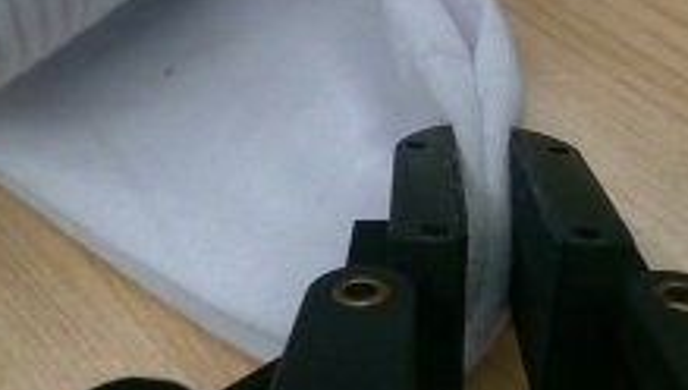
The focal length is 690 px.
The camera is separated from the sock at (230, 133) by 124mm.
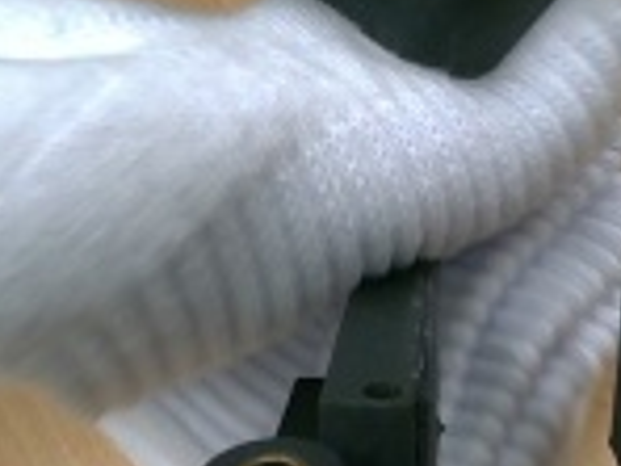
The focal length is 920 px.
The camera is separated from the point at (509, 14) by 93mm.
